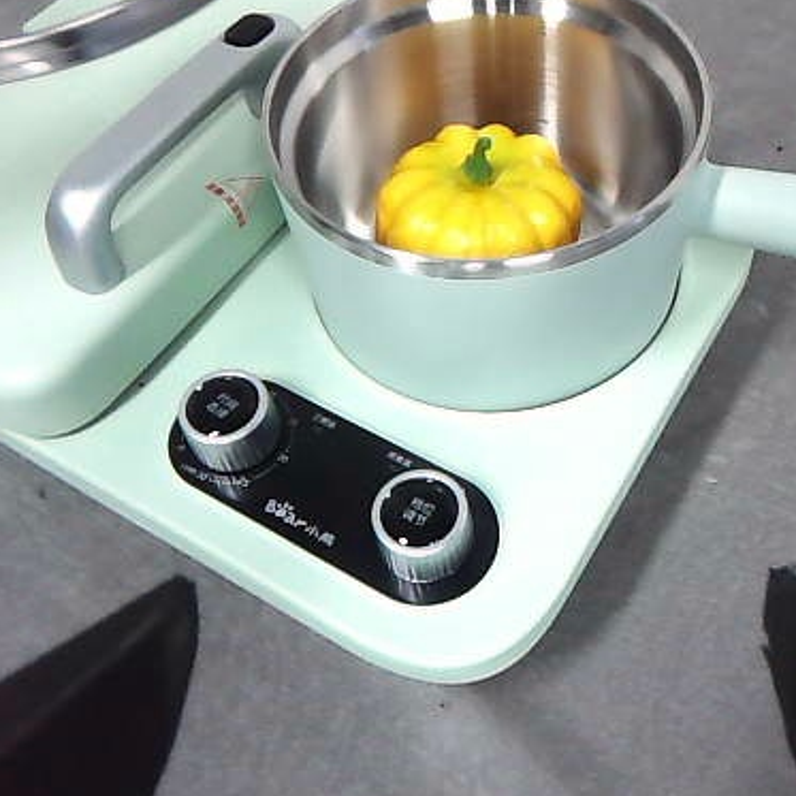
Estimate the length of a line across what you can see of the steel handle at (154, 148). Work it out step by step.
Actual size ≈ 13.2 cm
Endpoints: (57, 268), (264, 15)
Size in the image = √((264 − 57)² + (268 − 15)²) = 327 px
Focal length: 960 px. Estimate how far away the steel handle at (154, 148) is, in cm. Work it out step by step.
Depth = focal length × actual size ÷ size in the image = 960 × 13.2 ÷ 327 = 38.8 cm
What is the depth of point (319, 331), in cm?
39.1
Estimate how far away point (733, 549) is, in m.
0.387
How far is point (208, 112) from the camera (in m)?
0.372
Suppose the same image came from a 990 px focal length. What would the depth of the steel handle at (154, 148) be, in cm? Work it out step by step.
Depth = focal length × actual size ÷ size in the image = 990 × 13.2 ÷ 327 = 40.0 cm
